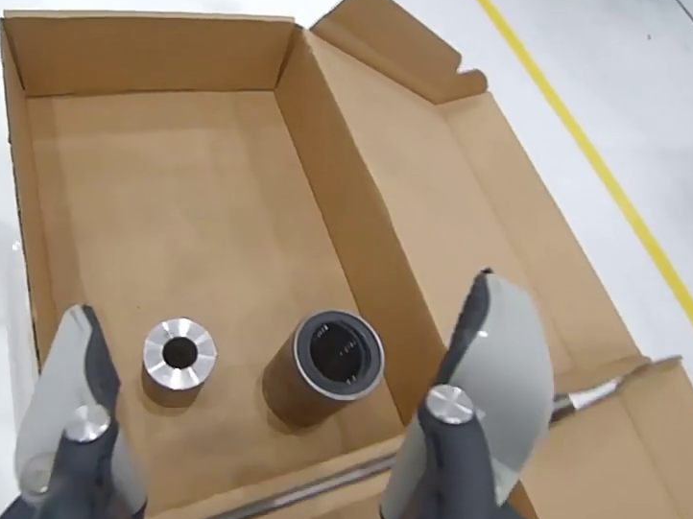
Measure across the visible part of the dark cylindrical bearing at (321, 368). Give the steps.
True span ≈ 4.8 cm
Opposite edges: (297, 326), (343, 406)
Span in pixels = sqrt((343 - 297)^2 + (406 - 326)^2) = 92 px
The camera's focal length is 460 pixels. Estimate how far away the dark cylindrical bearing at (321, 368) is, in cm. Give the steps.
Distance from the camera = focal length * true span / span in pixels = 460 * 4.8 / 92 = 24.0 cm
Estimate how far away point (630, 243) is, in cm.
152.3
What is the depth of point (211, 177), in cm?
35.4
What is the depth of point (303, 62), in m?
0.36
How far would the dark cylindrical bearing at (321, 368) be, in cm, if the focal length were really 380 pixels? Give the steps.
Distance from the camera = focal length * true span / span in pixels = 380 * 4.8 / 92 = 19.8 cm
